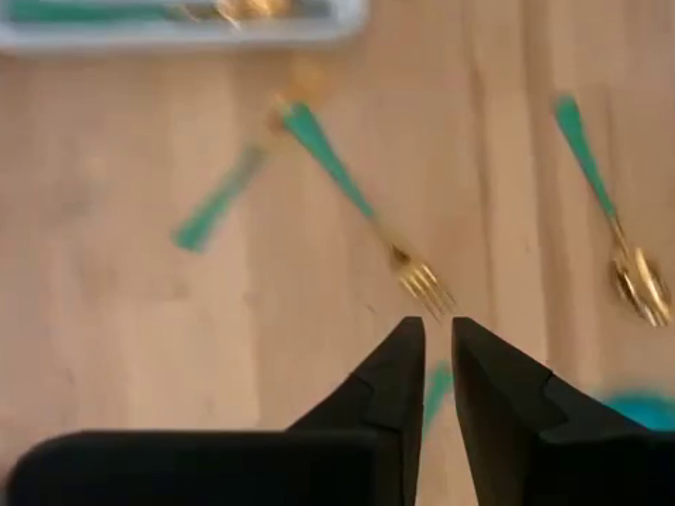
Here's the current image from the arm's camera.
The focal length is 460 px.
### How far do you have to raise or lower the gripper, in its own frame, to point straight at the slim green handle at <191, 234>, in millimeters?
The gripper should go 44 millimeters down.

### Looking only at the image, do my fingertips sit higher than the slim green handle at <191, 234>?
No.

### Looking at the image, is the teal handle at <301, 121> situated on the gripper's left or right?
Left!

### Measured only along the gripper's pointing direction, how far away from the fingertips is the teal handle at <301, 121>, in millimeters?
About 269 millimeters along the axis.

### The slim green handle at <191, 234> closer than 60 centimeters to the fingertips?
yes

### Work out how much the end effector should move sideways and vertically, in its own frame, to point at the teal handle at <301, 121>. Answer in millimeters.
Go 89 millimeters left and 34 millimeters up.

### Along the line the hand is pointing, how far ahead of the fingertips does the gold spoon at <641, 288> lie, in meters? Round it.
0.26 meters along the approach axis.

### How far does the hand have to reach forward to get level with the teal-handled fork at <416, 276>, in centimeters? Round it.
It's 24 centimeters.

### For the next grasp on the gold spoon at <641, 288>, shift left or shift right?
Going by the photo, right.

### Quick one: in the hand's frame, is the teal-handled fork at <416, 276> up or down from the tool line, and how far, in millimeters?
Move 83 millimeters down.

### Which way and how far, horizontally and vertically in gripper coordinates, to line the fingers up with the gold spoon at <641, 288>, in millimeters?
Shift 192 millimeters right and 101 millimeters down.

